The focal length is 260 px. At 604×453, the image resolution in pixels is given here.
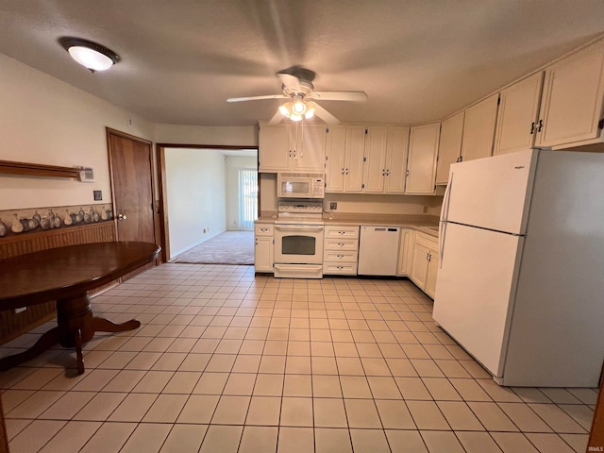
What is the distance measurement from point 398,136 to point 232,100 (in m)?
2.55

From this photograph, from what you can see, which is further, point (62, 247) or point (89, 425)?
point (62, 247)

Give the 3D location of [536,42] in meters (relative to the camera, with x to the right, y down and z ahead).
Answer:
(1.53, -1.20, 1.68)

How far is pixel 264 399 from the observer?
5.24 feet

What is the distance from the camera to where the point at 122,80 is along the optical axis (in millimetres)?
2439

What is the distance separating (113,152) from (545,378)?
4.71m

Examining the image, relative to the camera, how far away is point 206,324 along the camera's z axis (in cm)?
245

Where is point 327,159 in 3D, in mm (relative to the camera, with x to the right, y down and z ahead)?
(386, -990, 3834)

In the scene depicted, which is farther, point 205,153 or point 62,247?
point 205,153

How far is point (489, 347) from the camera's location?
1.82 metres

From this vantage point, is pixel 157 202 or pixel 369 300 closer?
pixel 369 300

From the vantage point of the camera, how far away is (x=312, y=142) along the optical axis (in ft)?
12.5

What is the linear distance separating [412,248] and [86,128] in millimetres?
4164

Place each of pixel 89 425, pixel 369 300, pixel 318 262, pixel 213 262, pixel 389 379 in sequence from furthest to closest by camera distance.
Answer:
pixel 213 262, pixel 318 262, pixel 369 300, pixel 389 379, pixel 89 425

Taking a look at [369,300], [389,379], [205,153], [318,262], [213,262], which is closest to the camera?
[389,379]

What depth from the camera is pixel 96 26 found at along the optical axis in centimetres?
163

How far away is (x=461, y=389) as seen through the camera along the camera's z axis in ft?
5.67

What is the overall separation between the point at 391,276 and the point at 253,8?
3488mm

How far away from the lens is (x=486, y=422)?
1.49 meters

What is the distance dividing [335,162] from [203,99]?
1.92 metres

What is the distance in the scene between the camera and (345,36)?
1660mm

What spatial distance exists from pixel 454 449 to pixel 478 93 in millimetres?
2895

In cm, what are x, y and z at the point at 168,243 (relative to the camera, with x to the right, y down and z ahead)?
(-233, 30, 449)
